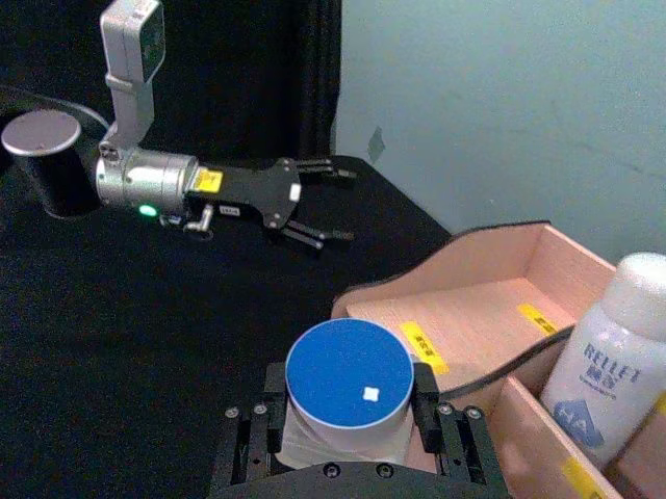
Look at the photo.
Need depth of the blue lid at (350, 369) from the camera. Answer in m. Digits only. 0.149
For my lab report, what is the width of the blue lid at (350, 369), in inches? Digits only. 1.8
